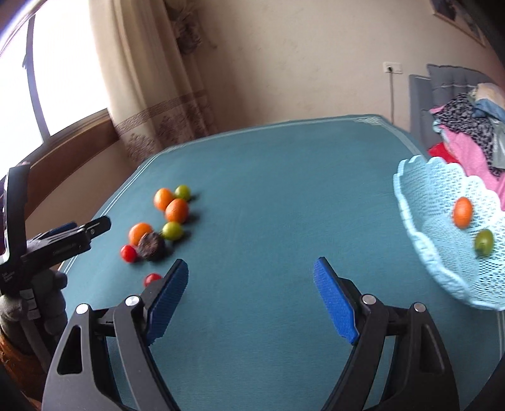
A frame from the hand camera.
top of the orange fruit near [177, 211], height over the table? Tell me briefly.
Its top is 0.034 m up.

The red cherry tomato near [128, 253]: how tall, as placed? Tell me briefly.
It stands 0.027 m high.

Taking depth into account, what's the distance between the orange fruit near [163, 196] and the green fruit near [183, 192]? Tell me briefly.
I'd say 0.035 m.

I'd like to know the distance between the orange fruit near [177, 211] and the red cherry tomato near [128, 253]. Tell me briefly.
About 0.099 m apart.

